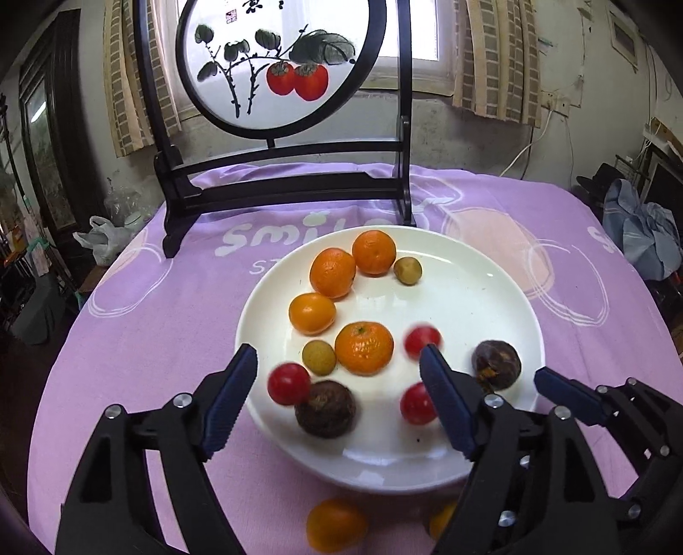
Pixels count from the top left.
1. Figure out whether pixel column 347, row 320 or pixel column 538, row 239 is nearer the camera.
pixel column 347, row 320
2. Depth of pixel column 155, row 419 from the viewer?
about 6.4 cm
3. Estimate the camera's range to pixel column 520, row 153.
about 69.8 cm
4. Report the depth value at pixel column 559, row 276.
about 23.9 cm
5. Checking: how far is pixel column 289, row 63 from my camera right now?
about 21.1 cm
6. Check: pixel column 436, row 339 nearer than 9 cm to camera?
no
7. Length of the straight line joining pixel column 520, row 153 and pixel column 289, row 63?
about 89.3 cm
